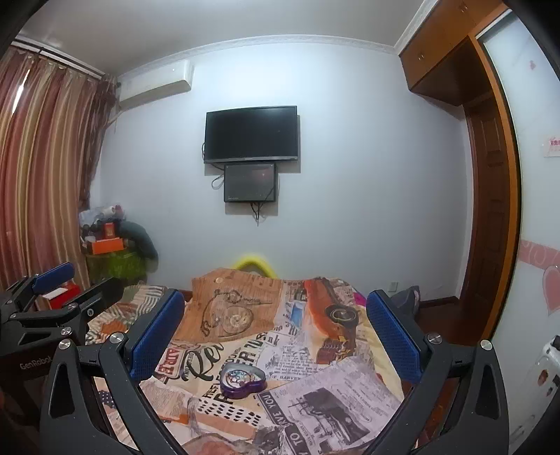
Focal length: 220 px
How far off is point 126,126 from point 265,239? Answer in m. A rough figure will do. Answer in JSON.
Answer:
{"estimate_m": 1.9}
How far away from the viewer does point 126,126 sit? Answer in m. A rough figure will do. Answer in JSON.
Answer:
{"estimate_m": 1.7}
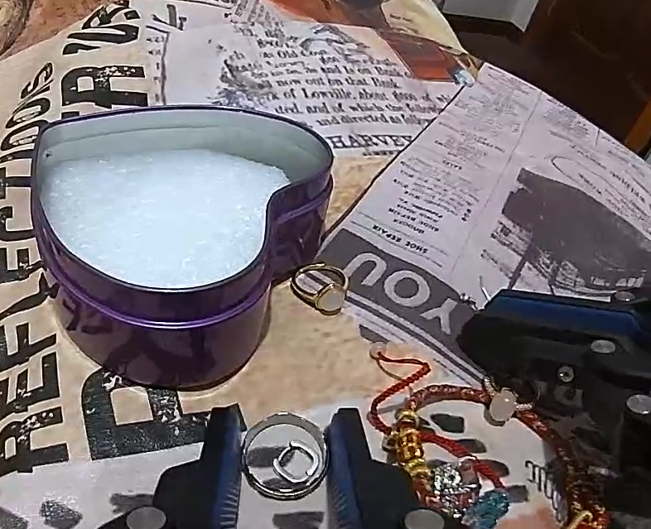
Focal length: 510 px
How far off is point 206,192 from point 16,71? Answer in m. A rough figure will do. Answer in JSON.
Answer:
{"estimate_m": 0.2}
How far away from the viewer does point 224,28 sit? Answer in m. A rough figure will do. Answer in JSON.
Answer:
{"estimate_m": 0.3}
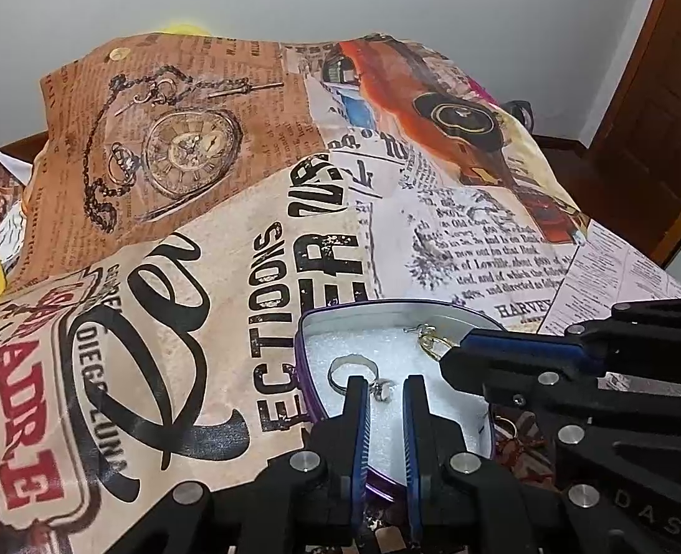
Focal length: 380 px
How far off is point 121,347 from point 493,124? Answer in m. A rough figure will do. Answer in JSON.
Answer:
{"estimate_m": 0.6}
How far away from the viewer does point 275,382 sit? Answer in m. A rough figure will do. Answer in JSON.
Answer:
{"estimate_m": 0.2}
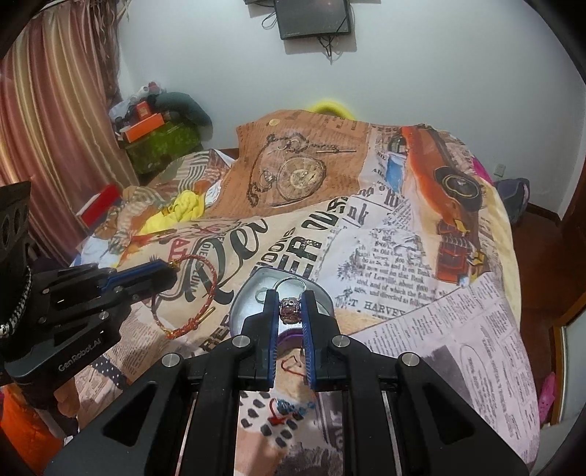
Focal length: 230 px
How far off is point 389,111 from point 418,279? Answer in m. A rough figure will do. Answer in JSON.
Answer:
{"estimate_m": 1.3}
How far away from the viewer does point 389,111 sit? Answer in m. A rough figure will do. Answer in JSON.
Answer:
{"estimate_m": 1.1}
